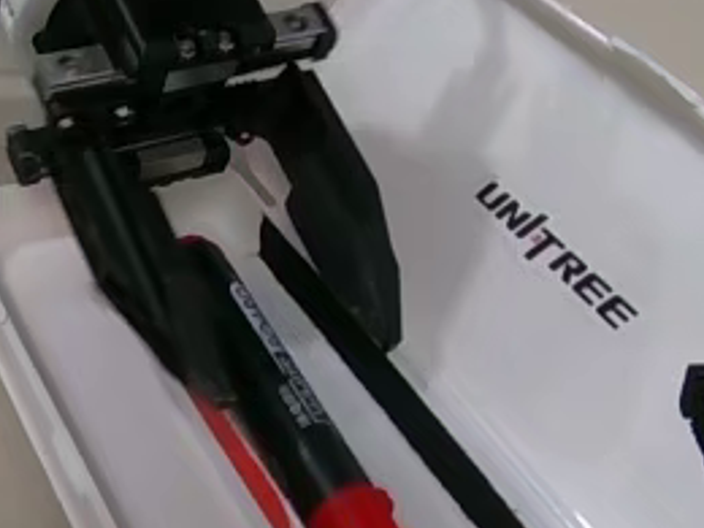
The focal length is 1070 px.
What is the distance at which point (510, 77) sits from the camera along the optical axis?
0.969ft

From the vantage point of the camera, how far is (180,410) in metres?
0.269

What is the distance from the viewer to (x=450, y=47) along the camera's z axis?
306 mm

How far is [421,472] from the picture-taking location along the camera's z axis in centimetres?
27.4

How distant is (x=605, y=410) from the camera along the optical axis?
26.2cm

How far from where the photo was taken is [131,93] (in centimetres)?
25.0

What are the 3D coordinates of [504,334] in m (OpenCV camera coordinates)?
(0.039, 0.018, 0.279)

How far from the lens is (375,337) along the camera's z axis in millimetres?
276

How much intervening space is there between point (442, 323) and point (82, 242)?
97 mm

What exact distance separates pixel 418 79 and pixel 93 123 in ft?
0.319

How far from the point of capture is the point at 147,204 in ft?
0.834

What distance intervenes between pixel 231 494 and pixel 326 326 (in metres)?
0.058

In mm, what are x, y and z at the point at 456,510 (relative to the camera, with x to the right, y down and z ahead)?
(26, 61, 267)

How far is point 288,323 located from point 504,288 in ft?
0.196

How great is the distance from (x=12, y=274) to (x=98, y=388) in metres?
0.047

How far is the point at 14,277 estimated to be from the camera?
291mm

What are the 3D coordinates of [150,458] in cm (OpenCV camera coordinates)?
(-4.9, 4.8, 25.6)

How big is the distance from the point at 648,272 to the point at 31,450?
15.7 centimetres
